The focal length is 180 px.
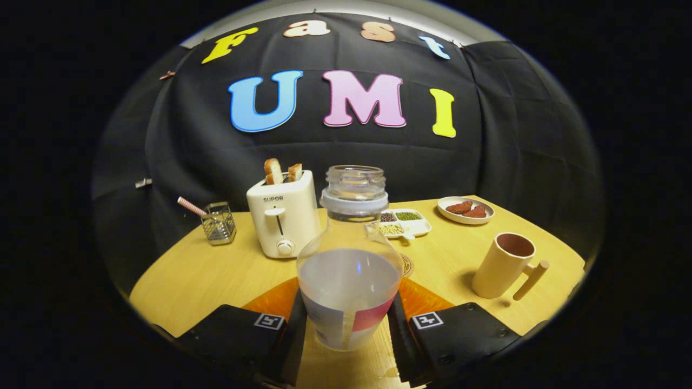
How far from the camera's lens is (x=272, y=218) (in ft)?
0.903

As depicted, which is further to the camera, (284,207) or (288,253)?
(288,253)

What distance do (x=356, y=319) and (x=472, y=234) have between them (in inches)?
17.47

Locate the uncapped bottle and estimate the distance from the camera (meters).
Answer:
(350, 259), 0.080 meters

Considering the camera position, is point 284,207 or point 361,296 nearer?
point 361,296

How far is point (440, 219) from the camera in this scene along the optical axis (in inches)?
19.03

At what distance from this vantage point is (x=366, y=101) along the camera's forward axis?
1.944 ft

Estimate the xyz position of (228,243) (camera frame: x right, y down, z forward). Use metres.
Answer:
(-0.301, 0.119, 0.349)

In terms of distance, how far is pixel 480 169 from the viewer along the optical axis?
0.880m

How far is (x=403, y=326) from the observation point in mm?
64

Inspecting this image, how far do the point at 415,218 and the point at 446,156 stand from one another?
521 mm

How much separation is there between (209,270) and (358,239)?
0.353 m

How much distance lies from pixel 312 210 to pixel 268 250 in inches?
4.97

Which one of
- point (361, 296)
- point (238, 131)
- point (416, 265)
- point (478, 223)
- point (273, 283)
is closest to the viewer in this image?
point (361, 296)

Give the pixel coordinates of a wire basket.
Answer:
(219, 223)

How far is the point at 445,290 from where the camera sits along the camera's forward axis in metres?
0.217

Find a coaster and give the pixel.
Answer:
(406,265)

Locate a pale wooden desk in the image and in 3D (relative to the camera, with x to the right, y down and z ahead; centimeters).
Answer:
(216, 270), at (-26.3, 15.5, 24.7)

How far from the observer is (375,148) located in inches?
25.96

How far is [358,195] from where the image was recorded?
3.00 inches

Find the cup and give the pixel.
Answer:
[504,265]

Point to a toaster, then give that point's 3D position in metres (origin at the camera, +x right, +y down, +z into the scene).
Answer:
[283,213], at (-0.111, 0.022, 0.275)

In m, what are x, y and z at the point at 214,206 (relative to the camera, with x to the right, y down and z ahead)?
(-0.362, 0.013, 0.369)
